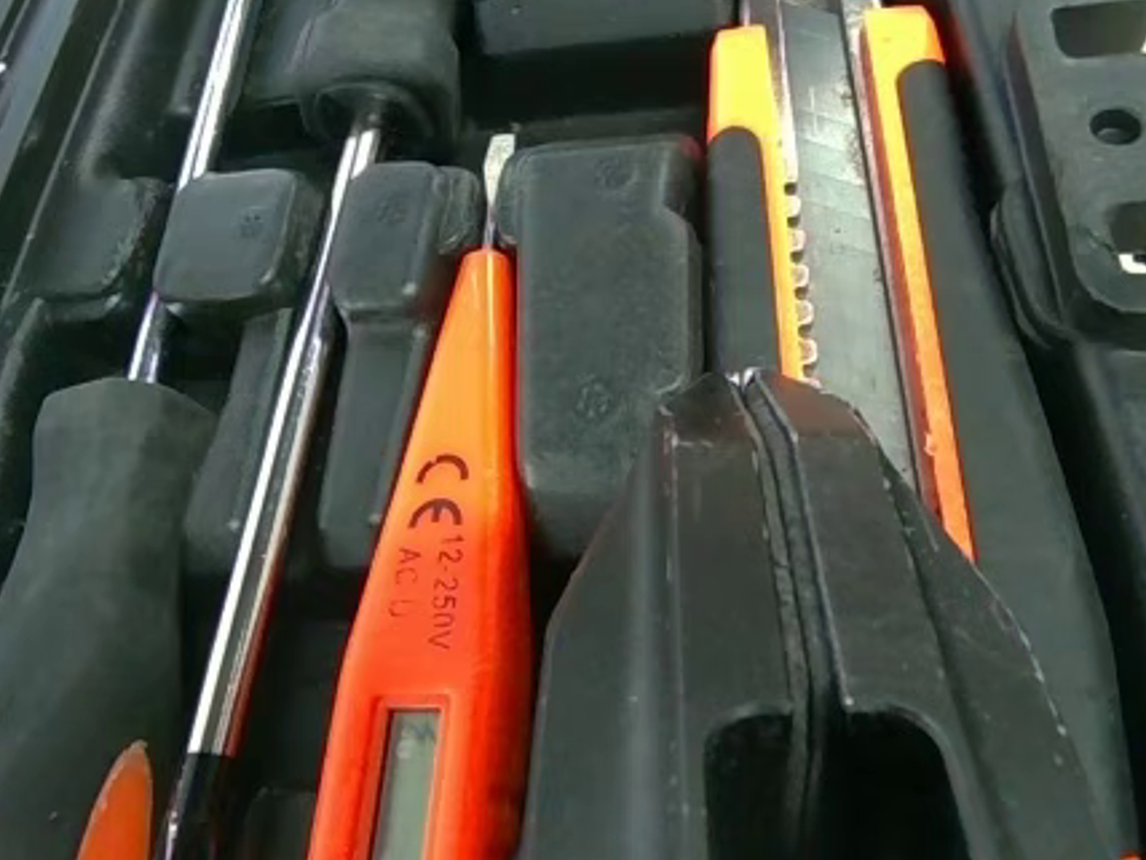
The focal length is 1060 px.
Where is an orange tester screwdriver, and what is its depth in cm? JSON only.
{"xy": [419, 813], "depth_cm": 9.4}
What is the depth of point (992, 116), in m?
0.120
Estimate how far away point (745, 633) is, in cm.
6.0
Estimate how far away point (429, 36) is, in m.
0.144
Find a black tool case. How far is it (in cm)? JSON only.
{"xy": [1136, 432], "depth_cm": 9.9}
